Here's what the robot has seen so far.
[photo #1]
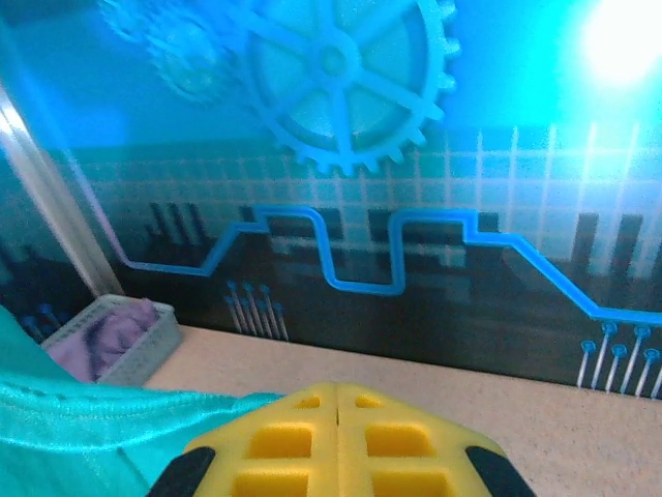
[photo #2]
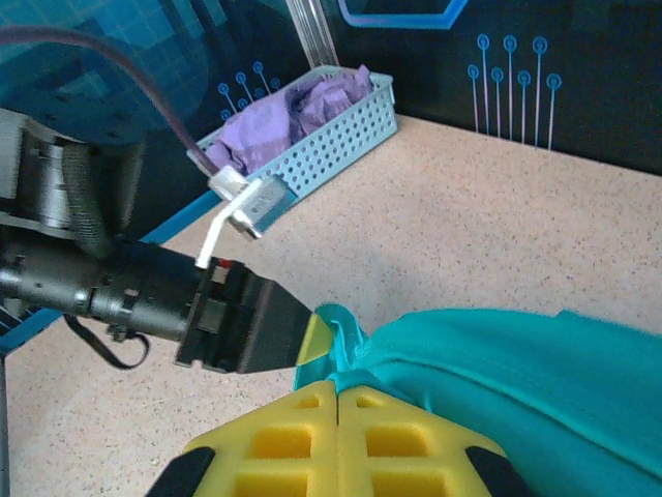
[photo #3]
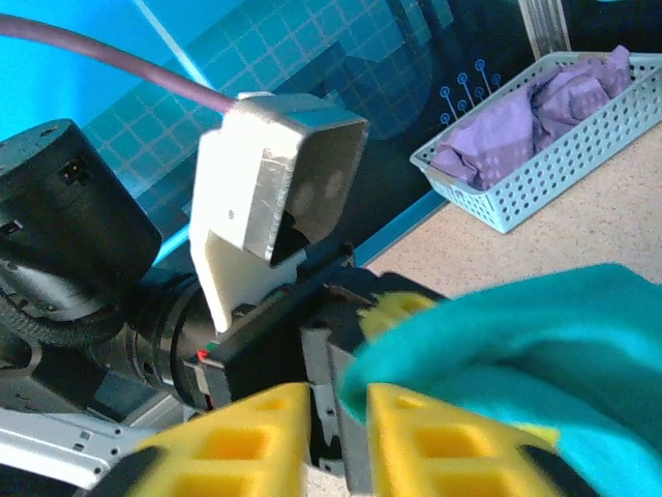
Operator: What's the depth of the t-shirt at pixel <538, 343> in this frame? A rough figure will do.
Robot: 10 cm
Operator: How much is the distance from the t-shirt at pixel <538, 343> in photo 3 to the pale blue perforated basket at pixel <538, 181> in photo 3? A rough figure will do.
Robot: 48 cm
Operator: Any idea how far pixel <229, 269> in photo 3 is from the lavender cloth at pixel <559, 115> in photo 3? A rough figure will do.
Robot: 58 cm
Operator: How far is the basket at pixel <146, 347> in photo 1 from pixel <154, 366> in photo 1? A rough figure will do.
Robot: 5 cm
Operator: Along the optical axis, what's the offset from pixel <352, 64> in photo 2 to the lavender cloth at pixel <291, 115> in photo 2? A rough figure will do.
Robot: -12 cm
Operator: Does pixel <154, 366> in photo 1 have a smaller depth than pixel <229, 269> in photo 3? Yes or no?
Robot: no
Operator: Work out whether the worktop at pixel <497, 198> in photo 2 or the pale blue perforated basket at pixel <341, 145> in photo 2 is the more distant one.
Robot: the pale blue perforated basket
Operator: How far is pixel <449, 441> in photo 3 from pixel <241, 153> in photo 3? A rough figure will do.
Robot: 8 cm
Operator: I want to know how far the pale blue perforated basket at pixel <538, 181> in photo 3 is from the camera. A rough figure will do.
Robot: 52 cm
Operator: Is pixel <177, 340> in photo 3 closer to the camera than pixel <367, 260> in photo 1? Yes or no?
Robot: yes
